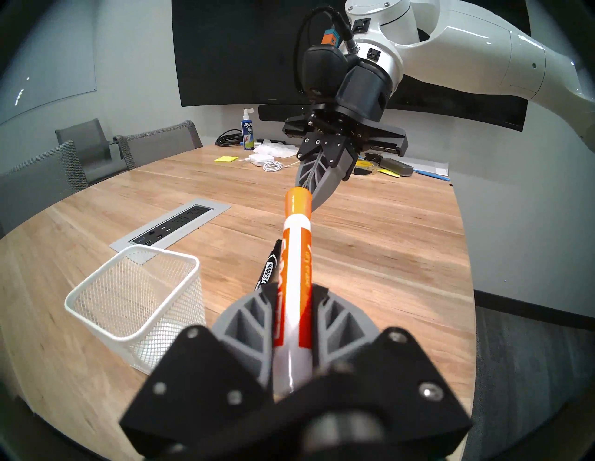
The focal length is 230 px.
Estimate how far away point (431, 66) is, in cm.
22.1
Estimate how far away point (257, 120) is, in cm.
123.8
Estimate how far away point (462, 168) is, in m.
0.909
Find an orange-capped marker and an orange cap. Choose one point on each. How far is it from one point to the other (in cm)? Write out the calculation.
Orange-capped marker: pixel (292, 335), depth ≈ 9.0 cm
Orange cap: pixel (298, 197), depth ≈ 14.5 cm
Offset in the image plane ≈ 6.4 cm
Depth offset = 14.5 − 9.0 = 5.5 cm
Total distance = √(offset in the image plane² + depth offset²) = √(6.4² + 5.5²) = 8.4 cm
